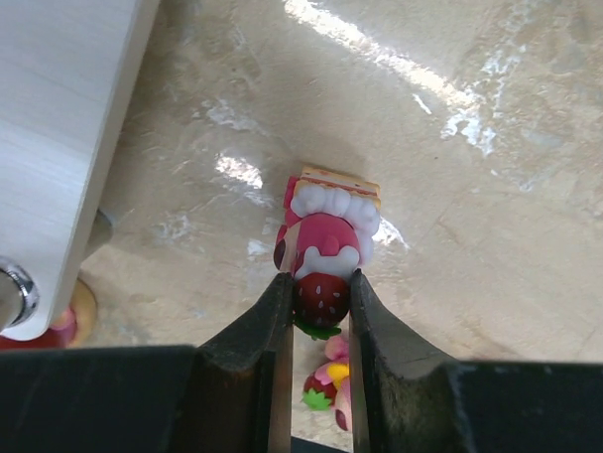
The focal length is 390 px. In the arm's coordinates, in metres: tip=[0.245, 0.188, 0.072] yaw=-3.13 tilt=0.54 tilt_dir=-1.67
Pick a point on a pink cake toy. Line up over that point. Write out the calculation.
Pink cake toy: pixel (331, 224)
Going straight down, the gripper lands at: (321, 281)
Error right in the image ≈ 0.005 m
Error up in the image ≈ 0.021 m
Image right, in the arm's axes = (cos(yaw), sin(yaw)) = (cos(-3.13), sin(-3.13)) = (-1.000, -0.012)
Image up, in the arm's axes = (-sin(yaw), cos(yaw)) = (0.012, -1.000)
Move = error right × image right + error up × image up = 0.005 × (-1.000, -0.012) + 0.021 × (0.012, -1.000) = (-0.005, -0.021) m
New position = tip + move = (0.245, 0.188) + (-0.005, -0.021) = (0.240, 0.167) m
Length of the move = √((-0.005)² + (-0.021)²) = 0.022 m
Lined up to begin with (within 0.02 m)? 0.022 ≥ 0.02, so no
